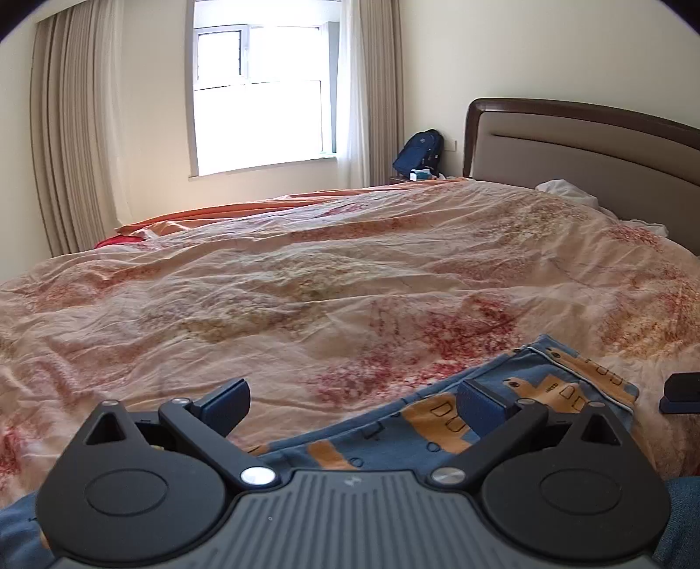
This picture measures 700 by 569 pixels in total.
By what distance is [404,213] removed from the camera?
2.199 ft

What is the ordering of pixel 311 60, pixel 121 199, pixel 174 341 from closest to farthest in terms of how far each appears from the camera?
pixel 174 341 → pixel 121 199 → pixel 311 60

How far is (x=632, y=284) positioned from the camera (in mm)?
338

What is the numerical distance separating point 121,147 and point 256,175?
1.169 metres

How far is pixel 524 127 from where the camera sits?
4.549 feet

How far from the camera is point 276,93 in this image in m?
2.725

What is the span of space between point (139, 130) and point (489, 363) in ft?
8.846

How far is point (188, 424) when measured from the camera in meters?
0.075

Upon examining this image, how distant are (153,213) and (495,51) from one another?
2.717 metres

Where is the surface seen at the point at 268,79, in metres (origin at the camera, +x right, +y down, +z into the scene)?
(-0.856, -2.259, 2.619)

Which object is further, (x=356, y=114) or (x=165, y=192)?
(x=356, y=114)

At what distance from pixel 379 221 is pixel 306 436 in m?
0.462

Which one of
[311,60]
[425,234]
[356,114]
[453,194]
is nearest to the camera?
[425,234]

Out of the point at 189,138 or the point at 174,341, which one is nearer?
the point at 174,341

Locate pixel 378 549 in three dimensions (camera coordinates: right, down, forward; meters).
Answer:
(0.004, 0.038, 0.040)

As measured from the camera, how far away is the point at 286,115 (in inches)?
113.34

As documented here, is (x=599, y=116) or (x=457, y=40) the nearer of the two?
(x=599, y=116)

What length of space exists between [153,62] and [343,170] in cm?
193.5

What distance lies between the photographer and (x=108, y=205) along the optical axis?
180.2 cm

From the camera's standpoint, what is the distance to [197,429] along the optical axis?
0.242 ft

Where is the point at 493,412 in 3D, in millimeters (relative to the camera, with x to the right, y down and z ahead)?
(51, 39, 105)

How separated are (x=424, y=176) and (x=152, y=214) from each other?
2.091 meters

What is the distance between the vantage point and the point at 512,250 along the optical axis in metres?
0.476
